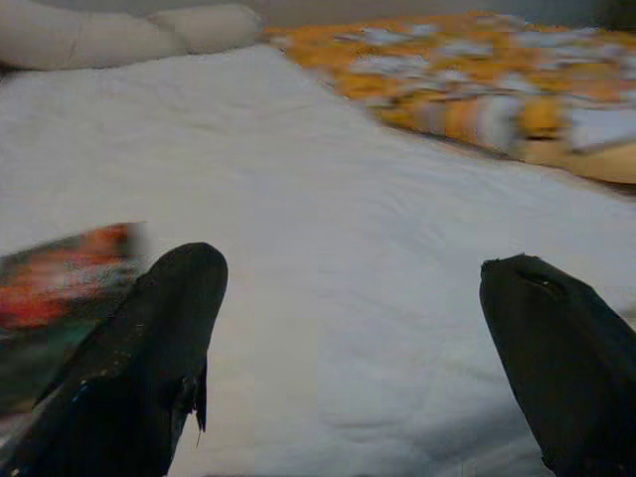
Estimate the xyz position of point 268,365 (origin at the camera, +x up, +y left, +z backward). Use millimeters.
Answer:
(-99, 42, -326)

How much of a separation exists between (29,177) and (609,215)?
758 millimetres

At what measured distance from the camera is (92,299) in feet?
1.207

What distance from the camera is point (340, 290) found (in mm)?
388

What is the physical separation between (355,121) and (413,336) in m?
0.458

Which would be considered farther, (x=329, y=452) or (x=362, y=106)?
(x=362, y=106)

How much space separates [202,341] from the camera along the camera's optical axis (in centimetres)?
8.5

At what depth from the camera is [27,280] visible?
1.282 feet

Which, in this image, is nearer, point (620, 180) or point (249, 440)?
point (249, 440)

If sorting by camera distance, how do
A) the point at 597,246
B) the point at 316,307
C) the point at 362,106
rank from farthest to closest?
the point at 362,106
the point at 597,246
the point at 316,307

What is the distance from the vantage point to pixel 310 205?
502mm

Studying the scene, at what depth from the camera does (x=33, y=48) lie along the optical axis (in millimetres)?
976

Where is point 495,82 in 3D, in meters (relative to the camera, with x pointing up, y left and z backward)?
(0.320, -0.353, -0.824)

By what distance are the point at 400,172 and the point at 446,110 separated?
144 mm

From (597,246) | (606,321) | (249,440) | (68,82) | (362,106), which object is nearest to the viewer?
(606,321)

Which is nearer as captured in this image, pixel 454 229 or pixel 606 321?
pixel 606 321

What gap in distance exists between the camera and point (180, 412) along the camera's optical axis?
75mm

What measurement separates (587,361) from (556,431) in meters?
0.017

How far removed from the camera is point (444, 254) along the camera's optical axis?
1.394 feet

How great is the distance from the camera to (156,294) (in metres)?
0.074

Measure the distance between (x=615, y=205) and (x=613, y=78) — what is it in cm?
52.4

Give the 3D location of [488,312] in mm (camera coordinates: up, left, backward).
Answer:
(-17, -41, -99)

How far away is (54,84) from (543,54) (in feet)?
3.738
